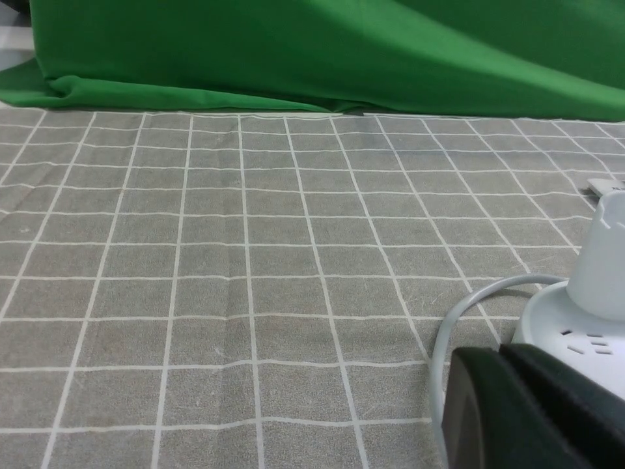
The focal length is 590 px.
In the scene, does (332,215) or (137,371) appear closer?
(137,371)

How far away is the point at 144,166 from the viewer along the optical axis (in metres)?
0.526

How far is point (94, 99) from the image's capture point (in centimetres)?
64.2

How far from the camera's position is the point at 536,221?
47.5 centimetres

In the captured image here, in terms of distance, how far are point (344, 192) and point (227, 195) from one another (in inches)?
3.90

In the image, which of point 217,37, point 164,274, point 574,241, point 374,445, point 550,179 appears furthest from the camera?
point 217,37

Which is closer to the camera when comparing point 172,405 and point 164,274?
point 172,405

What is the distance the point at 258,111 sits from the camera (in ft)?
2.132

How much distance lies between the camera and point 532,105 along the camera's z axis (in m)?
0.653

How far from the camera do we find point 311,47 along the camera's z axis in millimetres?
609

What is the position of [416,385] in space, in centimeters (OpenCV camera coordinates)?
(5.6, 8.2, 32.3)

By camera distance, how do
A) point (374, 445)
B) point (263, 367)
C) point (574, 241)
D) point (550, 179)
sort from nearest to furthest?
point (374, 445) < point (263, 367) < point (574, 241) < point (550, 179)

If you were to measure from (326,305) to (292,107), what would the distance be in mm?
333

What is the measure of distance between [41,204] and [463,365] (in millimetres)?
430

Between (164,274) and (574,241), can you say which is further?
(574,241)

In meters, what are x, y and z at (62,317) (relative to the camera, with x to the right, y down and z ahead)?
(-0.153, 0.051, 0.350)

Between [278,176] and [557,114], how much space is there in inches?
13.25

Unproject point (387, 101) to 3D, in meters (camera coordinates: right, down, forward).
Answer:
(0.081, -0.144, 0.647)

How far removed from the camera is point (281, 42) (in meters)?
0.609

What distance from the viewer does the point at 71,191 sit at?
480 mm

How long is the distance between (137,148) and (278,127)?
14.6 centimetres

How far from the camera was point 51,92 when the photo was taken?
68.4 cm

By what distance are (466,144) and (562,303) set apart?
0.277 meters
